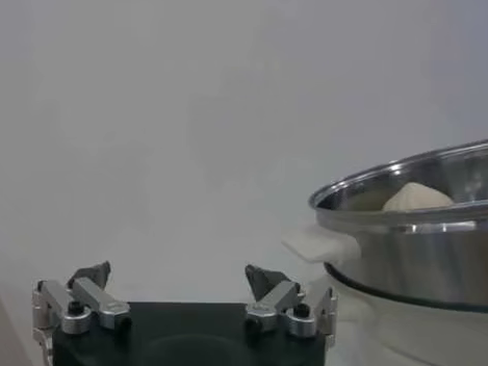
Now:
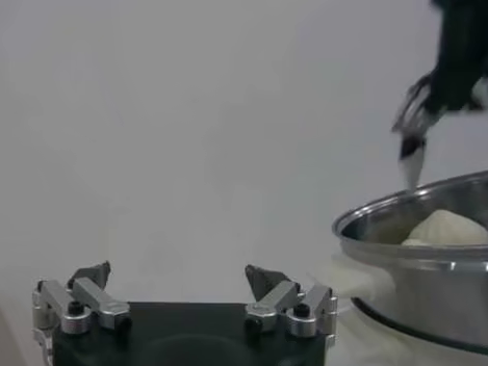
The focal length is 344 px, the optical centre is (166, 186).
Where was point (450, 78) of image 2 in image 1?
moved
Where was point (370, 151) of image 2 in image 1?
[352, 129]
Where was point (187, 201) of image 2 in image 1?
[174, 180]
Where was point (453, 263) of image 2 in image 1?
[414, 226]
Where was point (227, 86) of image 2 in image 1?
[212, 66]
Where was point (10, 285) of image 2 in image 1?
[2, 264]
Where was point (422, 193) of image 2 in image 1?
[396, 169]
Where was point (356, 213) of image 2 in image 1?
[332, 188]
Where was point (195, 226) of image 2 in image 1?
[182, 204]
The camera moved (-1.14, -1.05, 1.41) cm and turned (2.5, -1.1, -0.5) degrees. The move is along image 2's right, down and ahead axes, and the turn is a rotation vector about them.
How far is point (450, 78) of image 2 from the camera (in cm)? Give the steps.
In image 1: it moved, so can't triangulate
Depth by eye ≈ 29.6 cm
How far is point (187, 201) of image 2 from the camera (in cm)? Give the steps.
In image 1: (174, 180)
Lens distortion: small
With the camera's turn undone = (174, 180) rotated by (-2.5, 1.1, 0.5) degrees = (181, 195)
Disparity in x = 181 - 187 = -6 px, too small to triangulate
Depth by eye ≈ 64.7 cm
